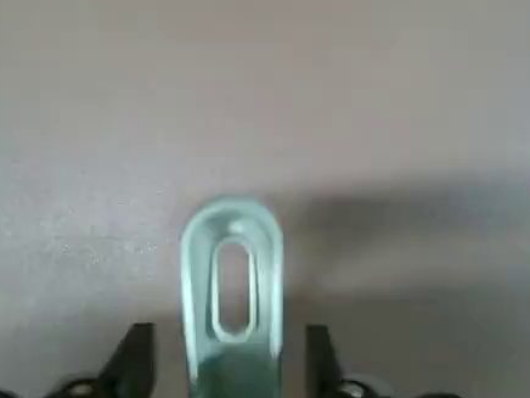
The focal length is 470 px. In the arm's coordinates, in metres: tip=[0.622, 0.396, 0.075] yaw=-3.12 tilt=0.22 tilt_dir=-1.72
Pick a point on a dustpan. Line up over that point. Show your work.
Dustpan: at (236, 362)
Going straight down, the gripper lands at: (231, 346)
Error right in the picture ≈ 0.002 m
Error up in the picture ≈ -0.004 m
Picture right, in the arm's axes = (cos(yaw), sin(yaw)) = (cos(-3.12), sin(-3.12)) = (-1.000, -0.022)
Picture up, in the arm's axes = (-sin(yaw), cos(yaw)) = (0.022, -1.000)
Move = error right × picture right + error up × picture up = 0.002 × (-1.000, -0.022) + (-0.004) × (0.022, -1.000) = (-0.002, 0.004) m
New position = tip + move = (0.622, 0.396) + (-0.002, 0.004) = (0.620, 0.400) m
Length of the move = √((-0.002)² + 0.004²) = 0.004 m
Lined up to begin with (within 0.02 m)? 0.004 < 0.02, so yes
